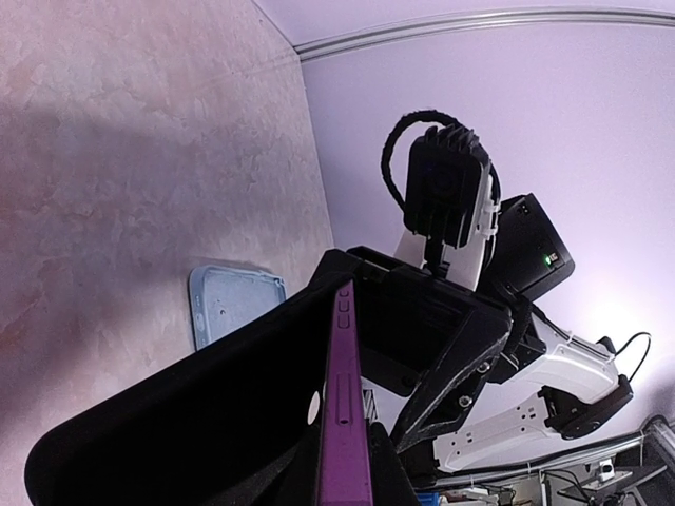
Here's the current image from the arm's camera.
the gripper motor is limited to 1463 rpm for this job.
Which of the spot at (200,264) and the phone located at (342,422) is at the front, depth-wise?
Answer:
The phone located at (342,422)
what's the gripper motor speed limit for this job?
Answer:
1463 rpm
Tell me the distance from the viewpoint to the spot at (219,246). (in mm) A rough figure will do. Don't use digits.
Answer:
Two hundred seventy-eight millimetres
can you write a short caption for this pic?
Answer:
a robot's black gripper around a slim purple object, with a white and black robot arm behind it.
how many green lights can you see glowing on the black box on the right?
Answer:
just one
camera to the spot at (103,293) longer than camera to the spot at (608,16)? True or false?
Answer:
False
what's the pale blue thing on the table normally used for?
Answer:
protecting a phone
